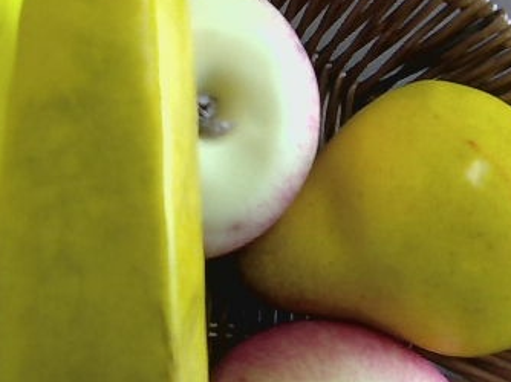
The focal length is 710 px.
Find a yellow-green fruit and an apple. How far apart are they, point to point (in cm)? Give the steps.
Yellow-green fruit: pixel (429, 231), depth ≈ 17.7 cm
Apple: pixel (256, 75), depth ≈ 17.1 cm
Difference in the image plane ≈ 5.9 cm
Depth difference = 17.7 − 17.1 = 0.6 cm
Distance = √(difference in the image plane² + depth difference²) = √(5.9² + 0.6²) = 5.9 cm
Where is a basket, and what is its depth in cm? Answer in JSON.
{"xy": [384, 17], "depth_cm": 22.6}
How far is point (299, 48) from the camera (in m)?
0.181
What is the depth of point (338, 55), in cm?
24.2
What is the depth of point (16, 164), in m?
0.131
